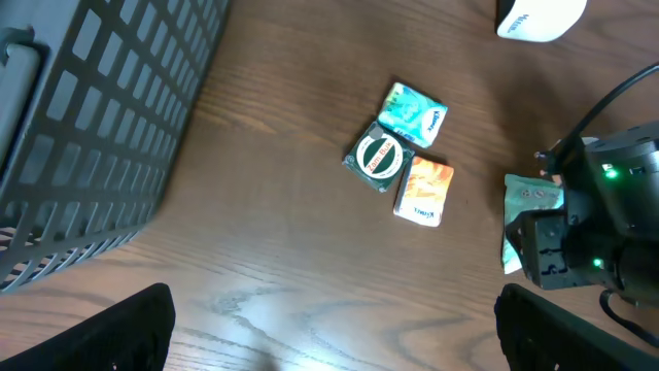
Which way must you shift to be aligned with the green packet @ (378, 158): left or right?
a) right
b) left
a) right

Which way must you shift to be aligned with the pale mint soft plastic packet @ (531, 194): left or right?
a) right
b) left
a) right

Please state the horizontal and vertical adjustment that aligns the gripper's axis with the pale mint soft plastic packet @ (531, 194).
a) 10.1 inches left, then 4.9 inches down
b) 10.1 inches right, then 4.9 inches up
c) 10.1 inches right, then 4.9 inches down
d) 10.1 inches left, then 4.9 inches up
c) 10.1 inches right, then 4.9 inches down

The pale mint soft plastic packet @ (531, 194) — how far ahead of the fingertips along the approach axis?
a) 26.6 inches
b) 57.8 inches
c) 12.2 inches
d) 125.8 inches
c) 12.2 inches

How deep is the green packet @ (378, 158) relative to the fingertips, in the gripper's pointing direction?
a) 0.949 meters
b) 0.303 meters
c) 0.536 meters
b) 0.303 meters

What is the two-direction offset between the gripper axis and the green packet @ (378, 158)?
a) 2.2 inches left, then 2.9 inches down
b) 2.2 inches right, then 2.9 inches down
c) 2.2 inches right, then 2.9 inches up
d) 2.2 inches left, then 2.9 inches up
b) 2.2 inches right, then 2.9 inches down

